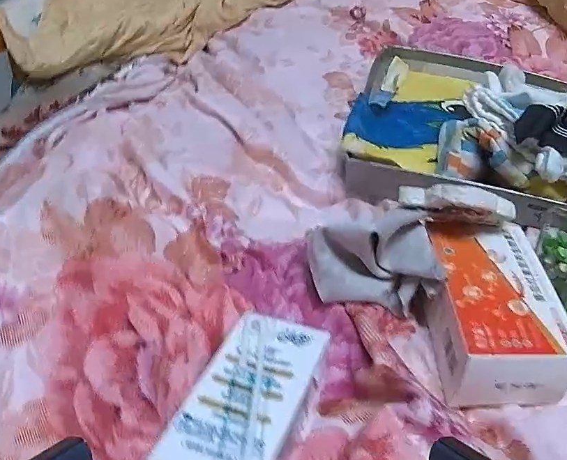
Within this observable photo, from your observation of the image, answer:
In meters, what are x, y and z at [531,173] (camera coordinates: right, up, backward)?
(0.199, 0.051, -0.387)

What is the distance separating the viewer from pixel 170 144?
1.398 ft

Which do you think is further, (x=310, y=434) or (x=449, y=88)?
(x=449, y=88)

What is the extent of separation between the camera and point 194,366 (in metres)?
0.26

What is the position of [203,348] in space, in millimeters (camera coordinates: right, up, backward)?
(-43, -63, -273)

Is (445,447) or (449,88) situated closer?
(445,447)

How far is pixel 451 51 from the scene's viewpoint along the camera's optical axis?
0.60 metres

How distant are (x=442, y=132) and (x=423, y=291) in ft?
0.74

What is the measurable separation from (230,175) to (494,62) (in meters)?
0.38

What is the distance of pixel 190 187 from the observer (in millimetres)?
389

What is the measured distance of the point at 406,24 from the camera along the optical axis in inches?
24.23

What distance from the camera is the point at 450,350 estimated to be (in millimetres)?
275

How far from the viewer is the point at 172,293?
289mm

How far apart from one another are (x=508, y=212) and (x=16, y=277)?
11.81 inches

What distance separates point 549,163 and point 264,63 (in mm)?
356

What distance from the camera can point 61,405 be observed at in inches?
8.26

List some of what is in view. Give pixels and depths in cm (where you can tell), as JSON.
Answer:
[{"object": "shallow grey box", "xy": [395, 178]}, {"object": "grey cloth", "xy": [367, 262], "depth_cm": 31.9}, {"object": "orange-and-white carton", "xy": [499, 318], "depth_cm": 27.4}, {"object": "white carton", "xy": [245, 415], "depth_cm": 23.0}]

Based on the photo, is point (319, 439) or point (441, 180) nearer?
point (319, 439)
